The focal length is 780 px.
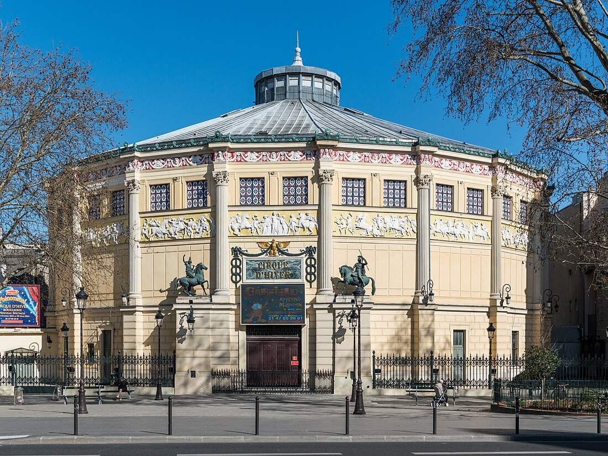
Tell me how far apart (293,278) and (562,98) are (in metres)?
20.9

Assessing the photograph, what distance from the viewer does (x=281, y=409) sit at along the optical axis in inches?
1187

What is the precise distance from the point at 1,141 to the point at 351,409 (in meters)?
16.4

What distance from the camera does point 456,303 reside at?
43688mm

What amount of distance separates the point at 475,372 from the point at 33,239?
2551 cm

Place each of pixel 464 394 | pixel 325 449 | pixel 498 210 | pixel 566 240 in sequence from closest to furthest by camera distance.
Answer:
1. pixel 325 449
2. pixel 566 240
3. pixel 464 394
4. pixel 498 210

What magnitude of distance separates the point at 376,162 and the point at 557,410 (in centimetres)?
1831

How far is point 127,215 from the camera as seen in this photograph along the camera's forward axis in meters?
43.7

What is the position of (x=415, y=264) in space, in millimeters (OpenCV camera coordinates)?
(6066, 1987, 42594)

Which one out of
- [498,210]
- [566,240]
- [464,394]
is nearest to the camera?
[566,240]

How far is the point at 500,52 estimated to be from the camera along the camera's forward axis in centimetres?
2230

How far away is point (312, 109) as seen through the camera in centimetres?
5125

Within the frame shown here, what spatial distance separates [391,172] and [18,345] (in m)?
25.1

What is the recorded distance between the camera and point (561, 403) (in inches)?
1118

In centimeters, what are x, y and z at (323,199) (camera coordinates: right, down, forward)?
(103, -151, 4106)

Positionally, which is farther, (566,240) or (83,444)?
(566,240)

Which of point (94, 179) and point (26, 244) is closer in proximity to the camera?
point (26, 244)

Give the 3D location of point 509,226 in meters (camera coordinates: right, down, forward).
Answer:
(12.25, -0.10, 46.53)

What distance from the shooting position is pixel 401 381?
131 ft

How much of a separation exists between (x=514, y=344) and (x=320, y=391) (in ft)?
48.7

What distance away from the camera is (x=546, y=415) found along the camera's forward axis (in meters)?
27.5

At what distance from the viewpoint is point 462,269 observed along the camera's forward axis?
4403 centimetres

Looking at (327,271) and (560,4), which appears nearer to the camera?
(560,4)
